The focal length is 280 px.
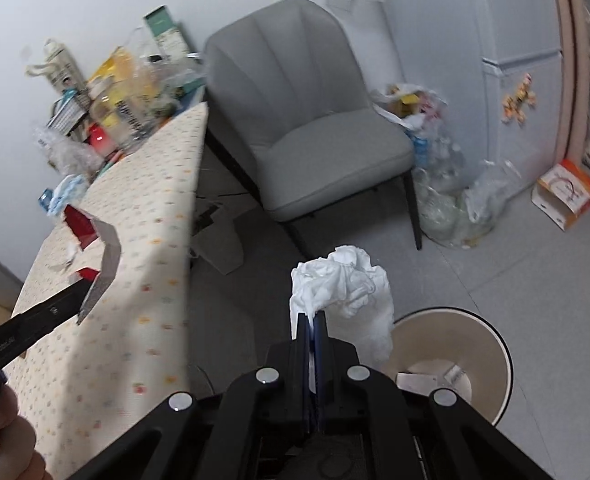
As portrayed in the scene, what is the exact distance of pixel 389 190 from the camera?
116.6 cm

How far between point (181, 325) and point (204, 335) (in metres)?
1.013

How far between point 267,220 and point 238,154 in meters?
0.400

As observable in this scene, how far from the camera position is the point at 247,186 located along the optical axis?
1.175 metres

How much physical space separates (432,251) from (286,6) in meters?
1.013

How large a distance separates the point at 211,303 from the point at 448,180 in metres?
1.107

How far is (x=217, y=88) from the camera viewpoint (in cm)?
79.3

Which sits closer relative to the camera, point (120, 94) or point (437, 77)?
point (120, 94)

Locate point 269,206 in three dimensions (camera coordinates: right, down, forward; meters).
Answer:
(-0.067, -0.087, 0.735)

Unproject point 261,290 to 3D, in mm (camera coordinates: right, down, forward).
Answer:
(-139, 206, 1145)

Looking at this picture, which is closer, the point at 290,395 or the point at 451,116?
the point at 290,395

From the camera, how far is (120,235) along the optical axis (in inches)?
11.71

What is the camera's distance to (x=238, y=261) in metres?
1.285

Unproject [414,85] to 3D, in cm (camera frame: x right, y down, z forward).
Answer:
(47.6, -63.1, 94.5)

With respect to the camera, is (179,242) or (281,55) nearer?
(179,242)

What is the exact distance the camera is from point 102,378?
16.2 centimetres

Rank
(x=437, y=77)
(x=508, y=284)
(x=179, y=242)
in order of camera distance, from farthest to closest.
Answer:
(x=437, y=77)
(x=508, y=284)
(x=179, y=242)

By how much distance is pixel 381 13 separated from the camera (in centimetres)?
81.4

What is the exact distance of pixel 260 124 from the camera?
0.906 metres

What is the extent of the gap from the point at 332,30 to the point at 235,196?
0.868 meters

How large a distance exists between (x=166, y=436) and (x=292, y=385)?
40 millimetres

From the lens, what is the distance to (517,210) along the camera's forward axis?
32.99 inches

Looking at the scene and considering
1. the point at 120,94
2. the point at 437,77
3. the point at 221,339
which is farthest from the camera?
the point at 221,339
